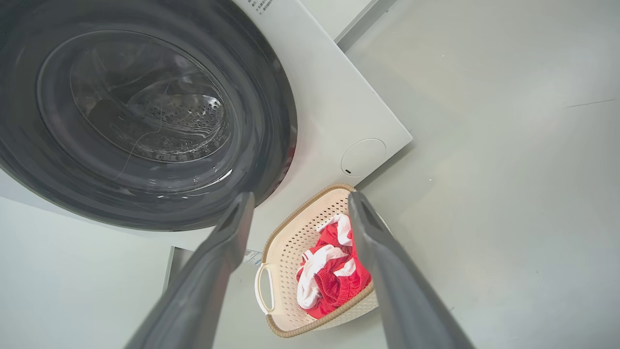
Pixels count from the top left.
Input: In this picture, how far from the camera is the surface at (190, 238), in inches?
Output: 24.2
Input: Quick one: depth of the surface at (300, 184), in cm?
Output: 55.5
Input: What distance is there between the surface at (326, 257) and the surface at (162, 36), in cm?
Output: 45.4
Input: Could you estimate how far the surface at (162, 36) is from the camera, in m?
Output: 0.315
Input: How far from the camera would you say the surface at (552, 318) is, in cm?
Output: 29.4
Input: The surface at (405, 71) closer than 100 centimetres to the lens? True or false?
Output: true
